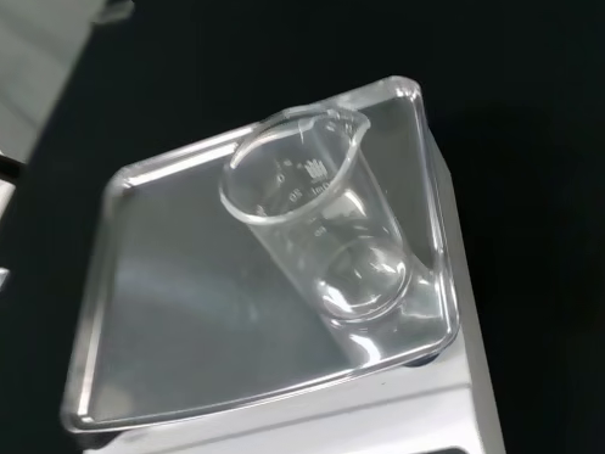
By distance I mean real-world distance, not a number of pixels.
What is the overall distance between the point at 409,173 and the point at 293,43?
0.255 m

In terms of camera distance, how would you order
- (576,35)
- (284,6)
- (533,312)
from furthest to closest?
1. (284,6)
2. (576,35)
3. (533,312)

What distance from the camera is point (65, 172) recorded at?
23.46 inches

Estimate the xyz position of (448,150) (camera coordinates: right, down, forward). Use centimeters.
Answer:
(8.6, -4.5, 43.9)

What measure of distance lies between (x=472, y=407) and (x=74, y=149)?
1.406 feet

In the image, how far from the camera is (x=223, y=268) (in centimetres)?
36.1

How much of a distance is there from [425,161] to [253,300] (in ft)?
0.335

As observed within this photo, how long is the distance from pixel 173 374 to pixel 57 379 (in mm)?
165

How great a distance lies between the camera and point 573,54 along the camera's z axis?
44.0cm

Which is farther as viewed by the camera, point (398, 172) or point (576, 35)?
point (576, 35)

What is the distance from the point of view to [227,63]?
58.7 centimetres

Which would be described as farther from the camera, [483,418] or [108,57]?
[108,57]

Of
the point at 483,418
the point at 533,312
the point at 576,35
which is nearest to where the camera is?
the point at 483,418

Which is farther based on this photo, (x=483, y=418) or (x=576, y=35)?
(x=576, y=35)

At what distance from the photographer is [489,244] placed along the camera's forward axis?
0.390m

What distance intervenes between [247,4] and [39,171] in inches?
8.63

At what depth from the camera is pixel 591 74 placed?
0.426 m

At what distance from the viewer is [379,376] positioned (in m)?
0.306

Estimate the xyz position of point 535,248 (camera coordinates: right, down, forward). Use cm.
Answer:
(11.8, 1.1, 37.7)

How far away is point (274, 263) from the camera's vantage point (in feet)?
1.144

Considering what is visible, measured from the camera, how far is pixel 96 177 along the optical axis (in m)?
0.574

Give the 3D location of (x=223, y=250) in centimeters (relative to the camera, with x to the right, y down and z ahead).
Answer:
(-3.9, 1.1, 36.7)

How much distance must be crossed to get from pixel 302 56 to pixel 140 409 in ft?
1.017
